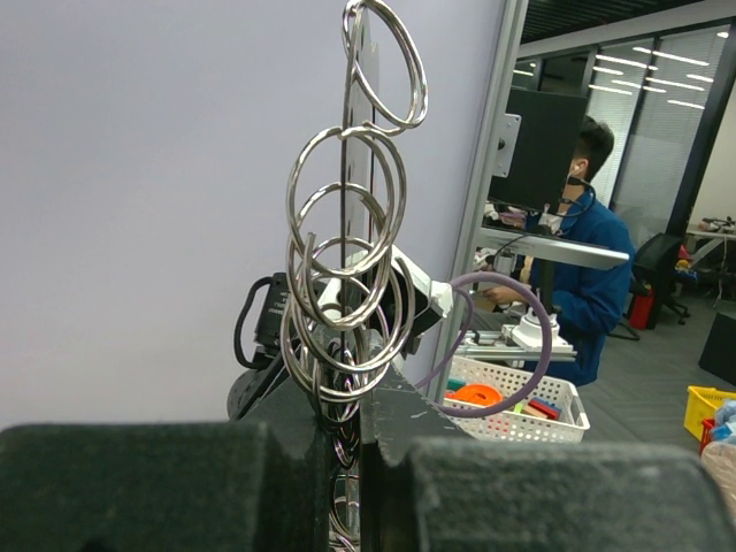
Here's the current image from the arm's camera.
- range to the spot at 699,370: 3.57 m
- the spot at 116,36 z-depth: 0.65 m
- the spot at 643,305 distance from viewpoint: 4.27 m
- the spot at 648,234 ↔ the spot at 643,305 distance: 0.64 m
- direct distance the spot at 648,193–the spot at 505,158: 4.14 m
